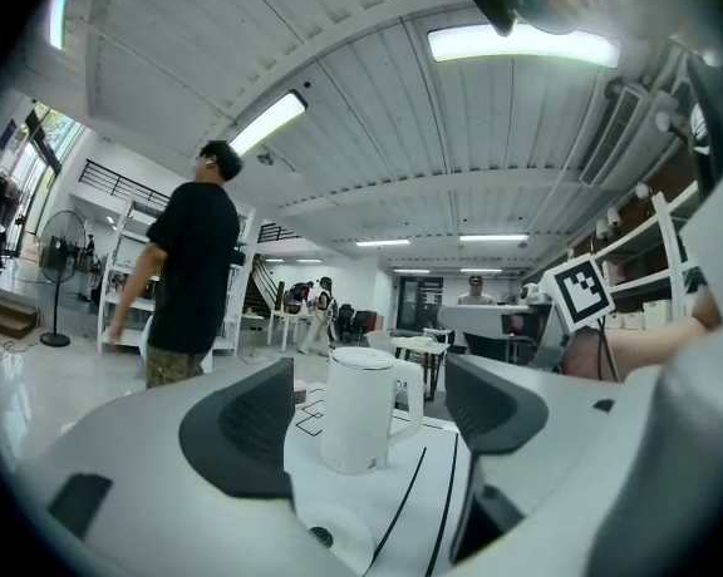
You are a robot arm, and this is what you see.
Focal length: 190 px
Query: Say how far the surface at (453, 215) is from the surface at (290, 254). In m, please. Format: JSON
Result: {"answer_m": 4.05}
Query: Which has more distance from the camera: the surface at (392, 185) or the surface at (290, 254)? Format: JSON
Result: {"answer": "surface at (290, 254)"}
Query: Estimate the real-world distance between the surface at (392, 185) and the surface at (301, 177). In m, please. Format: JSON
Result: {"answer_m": 1.20}
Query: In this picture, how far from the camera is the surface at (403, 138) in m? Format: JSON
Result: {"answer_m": 1.60}
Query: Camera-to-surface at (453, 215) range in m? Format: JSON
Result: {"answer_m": 2.90}
